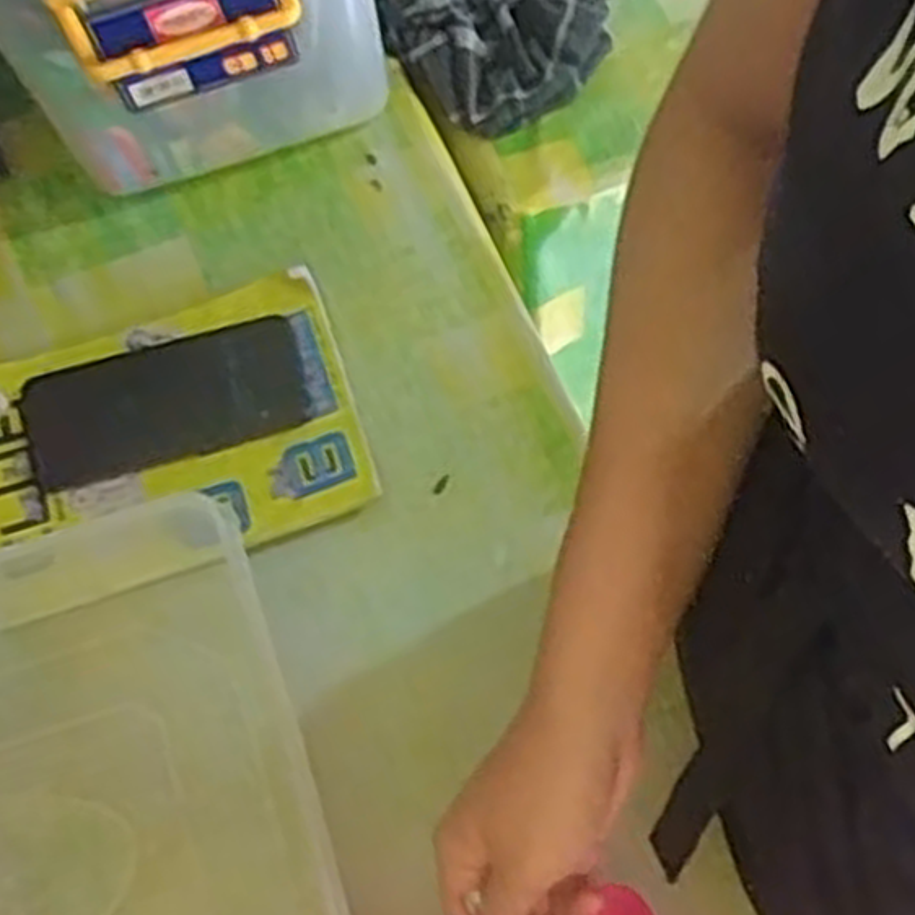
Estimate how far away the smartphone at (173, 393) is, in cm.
68.4
